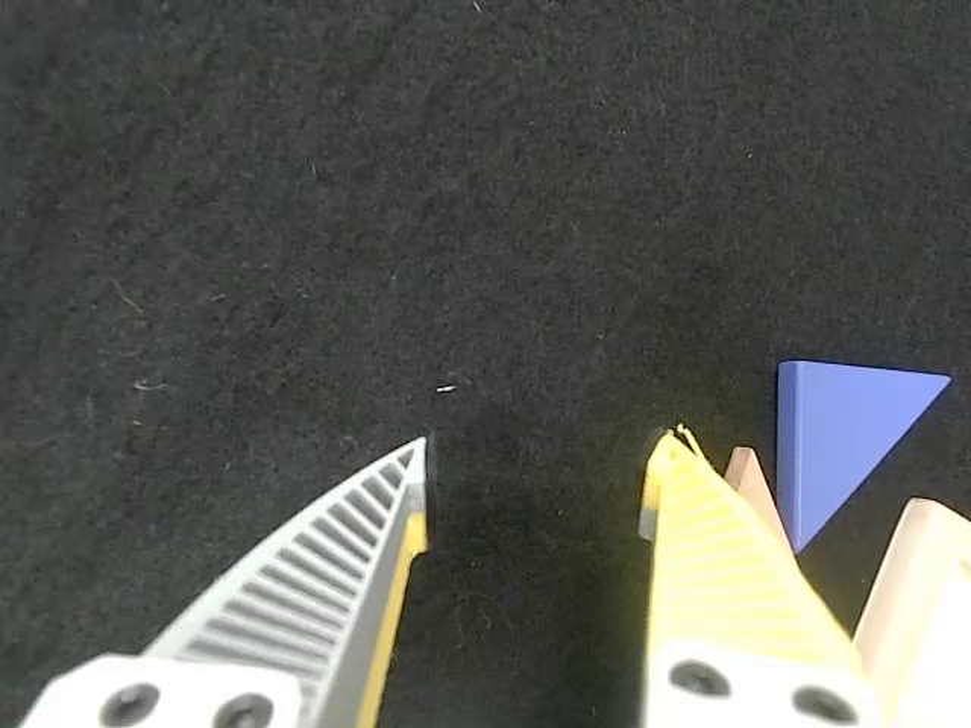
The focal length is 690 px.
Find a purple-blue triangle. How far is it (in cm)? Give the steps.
Location: (842, 417)
Edges: (777, 381), (876, 468)
Apparent size = √((876 − 777)² + (468 − 381)²) = 132 px
Actual size ≈ 3.3 cm
Depth = focal length × actual size ÷ apparent size = 690 × 3.3 ÷ 132 = 17.2 cm
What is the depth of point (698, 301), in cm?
17.4
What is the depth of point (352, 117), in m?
0.159
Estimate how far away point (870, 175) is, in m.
0.189
